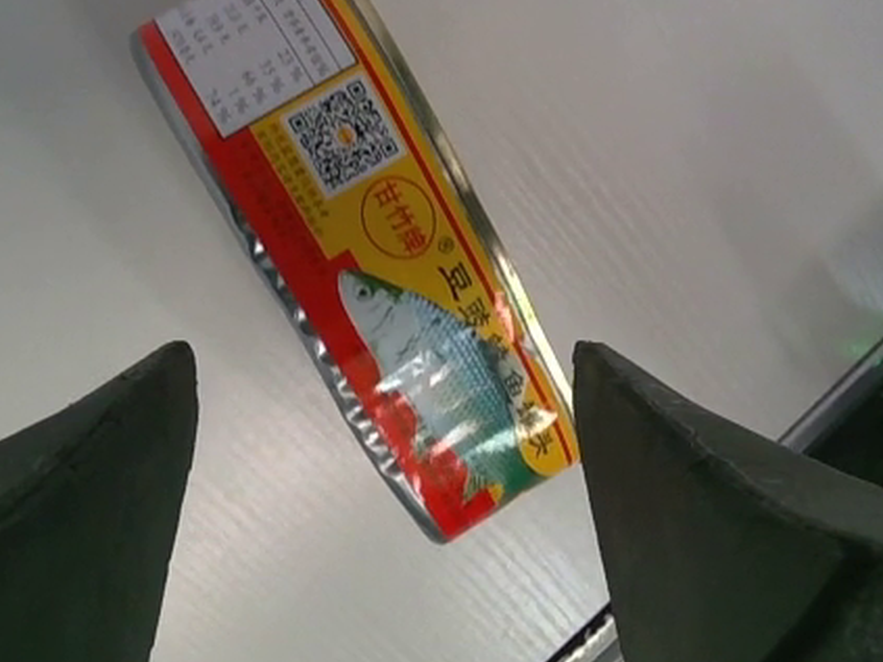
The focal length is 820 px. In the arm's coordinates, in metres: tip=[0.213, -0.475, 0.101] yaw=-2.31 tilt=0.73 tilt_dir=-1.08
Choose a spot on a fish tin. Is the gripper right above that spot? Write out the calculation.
Fish tin: at (278, 76)
Going straight down, the gripper lands at: (362, 339)
Offset right in the picture ≈ -0.015 m
Offset up in the picture ≈ 0.052 m
Picture right, in the arm's axes = (cos(yaw), sin(yaw)) = (cos(-2.31), sin(-2.31)) = (-0.674, -0.739)
Picture up, in the arm's axes = (-sin(yaw), cos(yaw)) = (0.739, -0.674)
Move = offset right * picture right + offset up * picture up = -0.015 * (-0.674, -0.739) + 0.052 * (0.739, -0.674) = (0.049, -0.024) m
Goal = tip + move = (0.213, -0.475) + (0.049, -0.024) = (0.262, -0.499) m
Length of the move = sqrt(0.049^2 + (-0.024)^2) = 0.055 m
Lined up (within 0.02 m)? 0.055 >= 0.02, so no
